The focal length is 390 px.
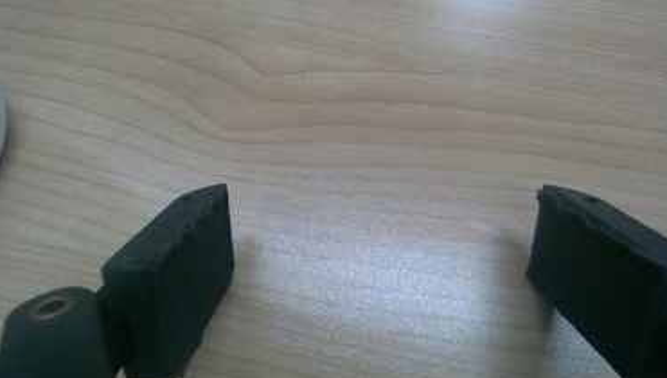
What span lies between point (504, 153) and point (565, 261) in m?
0.05

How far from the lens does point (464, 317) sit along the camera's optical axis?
10.1 cm

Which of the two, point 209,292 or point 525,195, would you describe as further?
point 525,195

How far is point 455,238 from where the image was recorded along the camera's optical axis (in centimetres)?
11.1

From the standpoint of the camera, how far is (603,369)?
0.09 metres

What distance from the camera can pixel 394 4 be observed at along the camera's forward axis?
0.505 ft

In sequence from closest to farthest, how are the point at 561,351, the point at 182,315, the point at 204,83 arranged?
the point at 182,315 < the point at 561,351 < the point at 204,83

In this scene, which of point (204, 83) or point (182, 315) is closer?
point (182, 315)

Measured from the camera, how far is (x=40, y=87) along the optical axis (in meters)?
0.14

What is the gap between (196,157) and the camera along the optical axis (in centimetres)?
12.5

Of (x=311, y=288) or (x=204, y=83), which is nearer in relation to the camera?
(x=311, y=288)

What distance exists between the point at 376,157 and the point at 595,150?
71mm

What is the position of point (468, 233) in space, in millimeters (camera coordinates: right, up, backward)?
(39, -13, -111)

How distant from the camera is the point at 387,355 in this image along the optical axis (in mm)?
98

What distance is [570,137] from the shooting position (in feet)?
0.41

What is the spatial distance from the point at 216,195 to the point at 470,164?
0.255 ft

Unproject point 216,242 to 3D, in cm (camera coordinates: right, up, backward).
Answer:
(-2.4, -1.1, -8.3)

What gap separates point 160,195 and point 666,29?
0.629ft

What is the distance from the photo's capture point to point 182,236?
0.231 feet

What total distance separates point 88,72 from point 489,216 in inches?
5.72

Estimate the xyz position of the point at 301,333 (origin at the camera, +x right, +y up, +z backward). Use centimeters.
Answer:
(-0.8, -3.7, -10.1)

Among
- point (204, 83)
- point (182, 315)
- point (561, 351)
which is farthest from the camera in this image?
point (204, 83)
